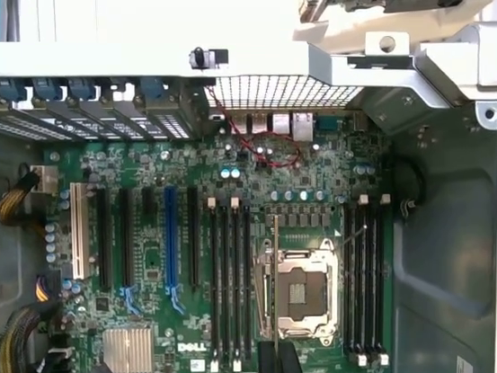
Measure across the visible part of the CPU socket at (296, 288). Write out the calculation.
Real size ≈ 8.2 cm
Edges: (296, 250), (296, 337)
Apparent size = 337 - 250 = 87 px
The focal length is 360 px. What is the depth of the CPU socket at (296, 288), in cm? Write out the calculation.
Depth = focal length * real size / apparent size = 360 * 8.2 / 87 = 33.9 cm
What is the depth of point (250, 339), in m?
0.33
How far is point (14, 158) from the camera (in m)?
0.29
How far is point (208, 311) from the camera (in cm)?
33.3
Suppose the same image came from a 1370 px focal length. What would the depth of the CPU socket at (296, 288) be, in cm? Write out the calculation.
Depth = focal length * real size / apparent size = 1370 * 8.2 / 87 = 129.1 cm
